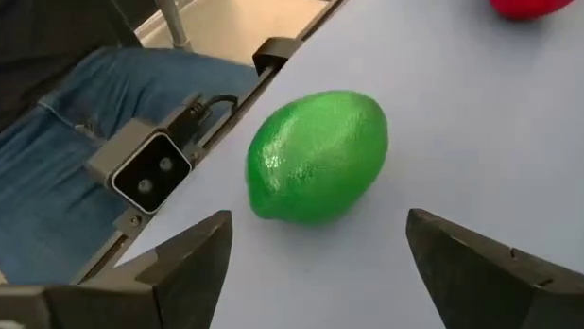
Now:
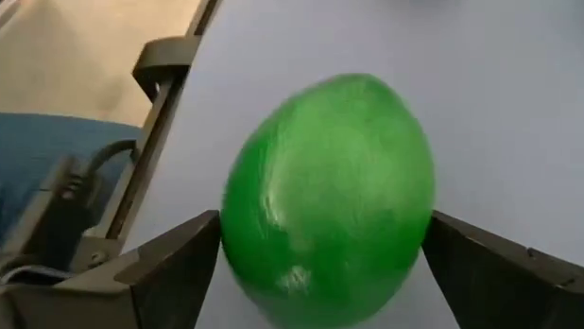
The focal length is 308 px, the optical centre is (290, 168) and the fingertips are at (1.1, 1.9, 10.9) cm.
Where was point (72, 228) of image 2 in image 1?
[188, 131]
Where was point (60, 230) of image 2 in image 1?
[182, 129]
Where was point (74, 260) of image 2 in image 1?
[182, 152]
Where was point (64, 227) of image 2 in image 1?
[185, 129]
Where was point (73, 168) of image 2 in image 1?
[199, 100]
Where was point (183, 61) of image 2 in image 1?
[285, 56]
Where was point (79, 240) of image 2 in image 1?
[189, 140]
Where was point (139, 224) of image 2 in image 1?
[221, 146]
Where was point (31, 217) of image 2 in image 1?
[172, 116]
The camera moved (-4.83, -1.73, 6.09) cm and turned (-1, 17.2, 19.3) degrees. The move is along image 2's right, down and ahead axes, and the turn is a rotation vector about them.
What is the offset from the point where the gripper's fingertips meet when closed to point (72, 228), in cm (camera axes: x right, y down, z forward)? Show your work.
In image 1: (188, 131)
Lens distortion: small
With the camera's turn undone = (188, 131) rotated by (1, -17.2, -19.3) degrees = (62, 178)
Disparity in y = 178 - 228 = -50 px
Pixels from centre = 178 - 168 = 10 px
Depth = (focal length · move down - pixels from centre · move ahead) / disparity = (308 · (-1.73) - 10 · 6.09) / (-50) = (-532.84 - 60.9) / (-50) = -593.74 / (-50) = 11.9 cm
Right of the camera = (x - centre x) · depth / focal length = (72 - 290) · 11.9 / 308 = -8.4 cm
Down from the camera = (y - centre y) · depth / focal length = (228 - 168) · 11.9 / 308 = 2.3 cm
From the fingertips = (right, down, depth) - fingertips = (-8.4, 2.3, 11.9) - (1.1, 1.9, 10.9) = (-9.5, 0.4, 1.0) cm
Between the fingers? no
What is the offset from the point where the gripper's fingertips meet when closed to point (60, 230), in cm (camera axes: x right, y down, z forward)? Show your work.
In image 1: (182, 129)
Lens distortion: small
With the camera's turn undone = (182, 129) rotated by (1, -17.2, -19.3) degrees = (54, 178)
Disparity in y = 178 - 230 = -52 px
Pixels from centre = 178 - 168 = 10 px
Depth = (focal length · move down - pixels from centre · move ahead) / disparity = (308 · (-1.73) - 10 · 6.09) / (-52) = (-532.84 - 60.9) / (-52) = -593.74 / (-52) = 11.4 cm
Right of the camera = (x - centre x) · depth / focal length = (60 - 290) · 11.4 / 308 = -8.5 cm
Down from the camera = (y - centre y) · depth / focal length = (230 - 168) · 11.4 / 308 = 2.3 cm
From the fingertips = (right, down, depth) - fingertips = (-8.5, 2.3, 11.4) - (1.1, 1.9, 10.9) = (-9.6, 0.4, 0.5) cm
Between the fingers? no
